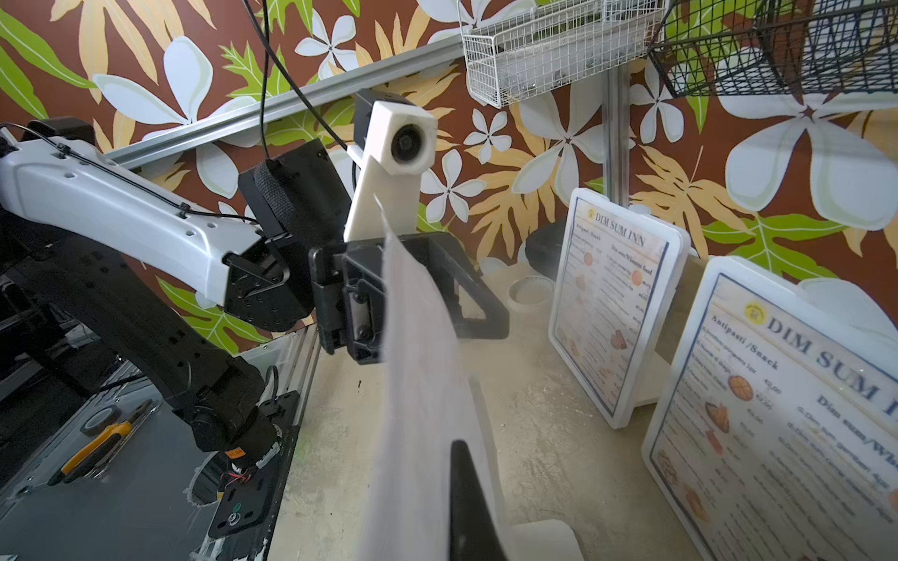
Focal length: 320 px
1. right shift needed to reach the menu at x=774, y=449?
a) Yes
b) No
a
2. Robot self-check: advance 4.6 centimeters in gripper direction; still short of the menu at x=774, y=449?
a) Yes
b) No
a
